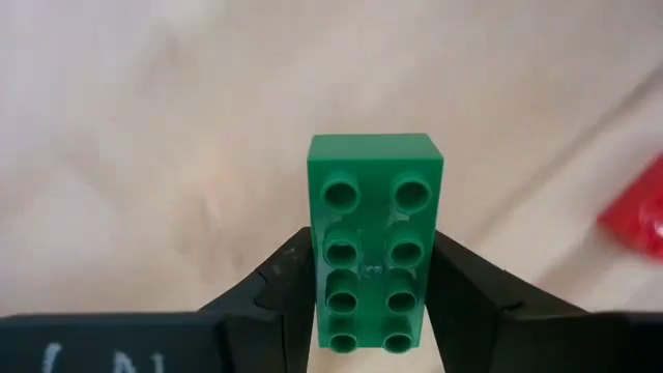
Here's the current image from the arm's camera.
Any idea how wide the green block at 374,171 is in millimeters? 30 millimetres
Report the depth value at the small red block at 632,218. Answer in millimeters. Somewhere near 180 millimetres.
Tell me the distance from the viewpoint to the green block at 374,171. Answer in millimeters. Maybe 76 millimetres.
